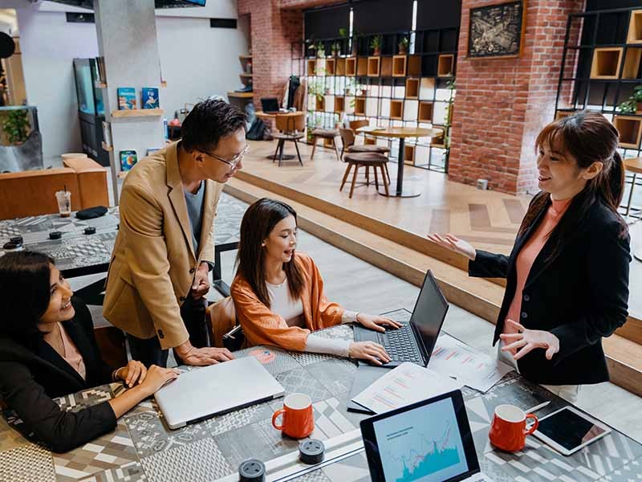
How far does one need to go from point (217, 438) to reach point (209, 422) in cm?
7

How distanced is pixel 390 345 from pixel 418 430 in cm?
66

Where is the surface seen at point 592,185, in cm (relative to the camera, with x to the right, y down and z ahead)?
(80, -16, 151)

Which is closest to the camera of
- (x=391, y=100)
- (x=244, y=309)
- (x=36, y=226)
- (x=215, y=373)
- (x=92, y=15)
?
(x=215, y=373)

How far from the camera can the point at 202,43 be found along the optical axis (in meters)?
11.4

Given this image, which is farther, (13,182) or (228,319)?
(13,182)

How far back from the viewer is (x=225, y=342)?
204cm

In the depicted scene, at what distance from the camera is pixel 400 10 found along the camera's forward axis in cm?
793

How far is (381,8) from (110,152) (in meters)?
5.33

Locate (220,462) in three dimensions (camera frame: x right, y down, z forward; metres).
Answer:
(-0.24, 0.53, 1.23)

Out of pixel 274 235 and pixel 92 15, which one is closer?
pixel 274 235

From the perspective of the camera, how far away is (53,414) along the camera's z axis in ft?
4.21

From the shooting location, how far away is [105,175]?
15.9 feet

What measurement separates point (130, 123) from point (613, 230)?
4540mm

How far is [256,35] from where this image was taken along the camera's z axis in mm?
10781

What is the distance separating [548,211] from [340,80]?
327 inches

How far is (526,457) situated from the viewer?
1.25 metres

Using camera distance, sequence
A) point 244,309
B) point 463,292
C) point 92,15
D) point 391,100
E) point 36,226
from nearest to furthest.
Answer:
point 244,309, point 36,226, point 463,292, point 391,100, point 92,15

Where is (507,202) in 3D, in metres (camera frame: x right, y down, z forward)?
(2.09, -0.44, 5.75)

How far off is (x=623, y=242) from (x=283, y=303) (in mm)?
1179

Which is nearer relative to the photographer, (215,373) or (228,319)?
(215,373)

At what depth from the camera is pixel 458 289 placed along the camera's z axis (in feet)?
13.1

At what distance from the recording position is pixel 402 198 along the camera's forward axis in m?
6.12
